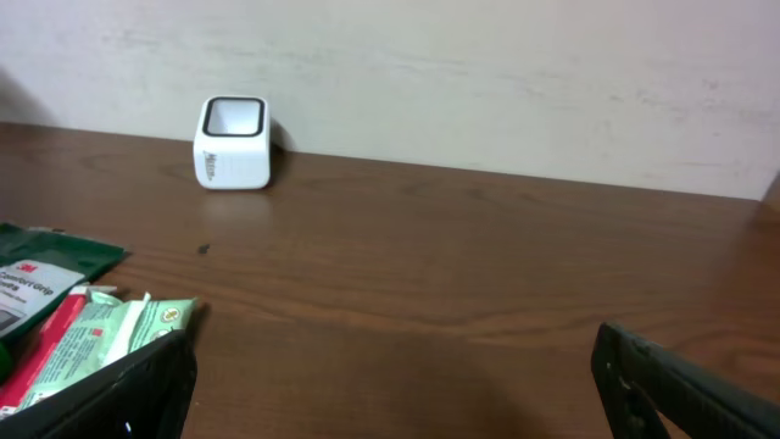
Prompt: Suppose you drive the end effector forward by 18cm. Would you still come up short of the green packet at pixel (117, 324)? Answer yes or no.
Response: No

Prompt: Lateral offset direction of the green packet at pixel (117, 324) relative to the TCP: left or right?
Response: Left

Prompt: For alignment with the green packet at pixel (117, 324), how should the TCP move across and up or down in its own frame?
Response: Left: 18.5cm, down: 10.8cm

